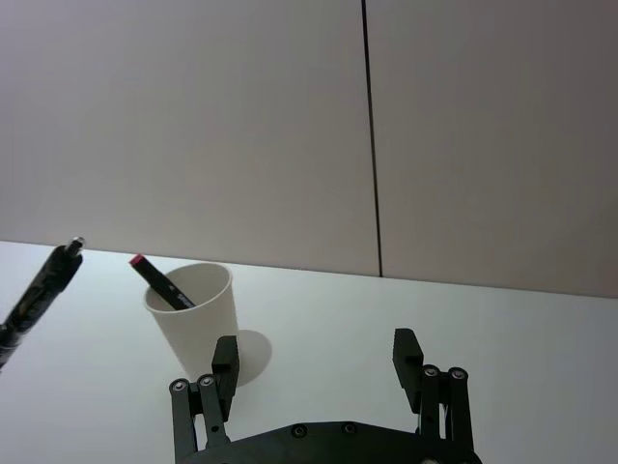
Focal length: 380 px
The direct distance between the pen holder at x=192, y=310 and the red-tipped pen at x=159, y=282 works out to 6 centimetres.
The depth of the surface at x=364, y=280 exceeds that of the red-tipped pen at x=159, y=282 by 17 centimetres.
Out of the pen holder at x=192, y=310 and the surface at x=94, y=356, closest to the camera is the pen holder at x=192, y=310.
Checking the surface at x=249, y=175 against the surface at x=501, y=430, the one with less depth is the surface at x=501, y=430.
